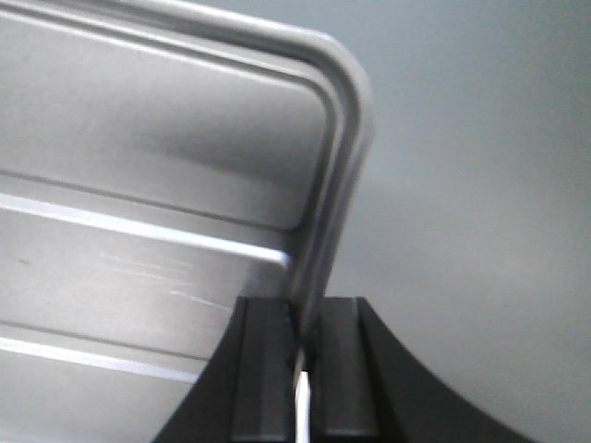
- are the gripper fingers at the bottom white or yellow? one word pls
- Black
- Which has the larger depth value, the spot at column 106, row 314 or the spot at column 448, row 391? Tell me briefly.
- The spot at column 106, row 314 is the farther one.
- what's the real distance the tray near column 158, row 138 to the spot at column 106, row 314
Tell me briefly.
- Estimated: 5.5 cm.
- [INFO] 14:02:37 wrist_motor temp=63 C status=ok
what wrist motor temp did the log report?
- The log reported a wrist motor temp of 63 C.
- What's the z-distance of the tray near column 158, row 138 from the camera? Tell me briefly.
- 11.1 cm.
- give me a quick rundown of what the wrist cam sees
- A grey metal tray-like object with a rounded raised rim and pale ridges across it takes up the left side. Dark gripper fingers come in from the bottom, right by the rim. The right side is a plain, blurry grey area.
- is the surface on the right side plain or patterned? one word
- Plain
